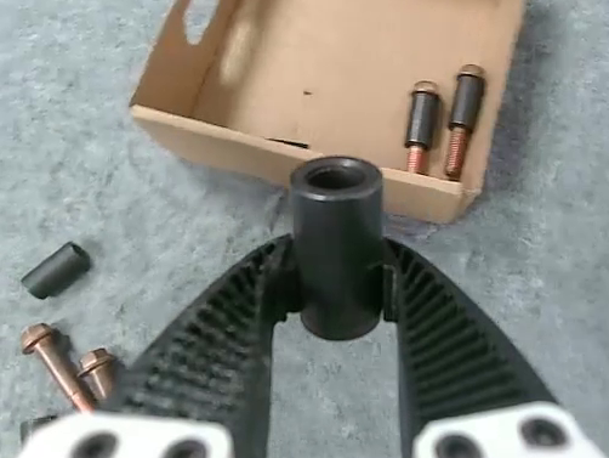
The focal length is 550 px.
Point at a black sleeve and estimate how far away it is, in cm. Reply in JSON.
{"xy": [339, 242], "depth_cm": 12.1}
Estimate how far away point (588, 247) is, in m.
0.335
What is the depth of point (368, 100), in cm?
37.2
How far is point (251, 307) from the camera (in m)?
0.109
